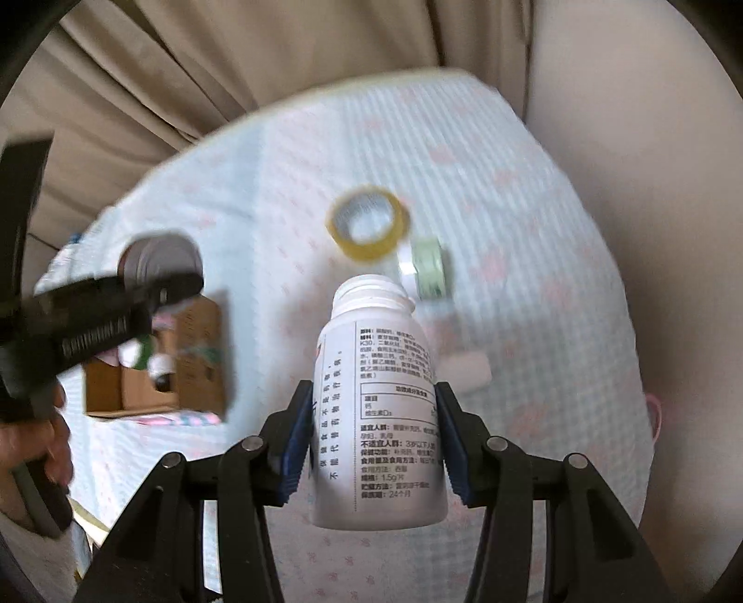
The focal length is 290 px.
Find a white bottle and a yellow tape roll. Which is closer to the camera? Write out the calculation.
White bottle: pixel (377, 467), depth ≈ 7.7 cm
Yellow tape roll: pixel (360, 200), depth ≈ 36.4 cm
Comparison: 7.7 < 36.4
Closer: white bottle
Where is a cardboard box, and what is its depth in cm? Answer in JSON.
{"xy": [192, 348], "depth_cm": 31.1}
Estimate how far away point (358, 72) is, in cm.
54.3
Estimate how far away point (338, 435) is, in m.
0.086
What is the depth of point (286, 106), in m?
0.550
